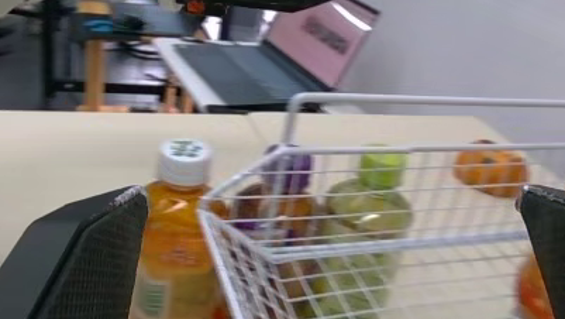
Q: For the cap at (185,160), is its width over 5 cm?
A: no
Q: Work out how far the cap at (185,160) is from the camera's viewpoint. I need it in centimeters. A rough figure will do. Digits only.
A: 30
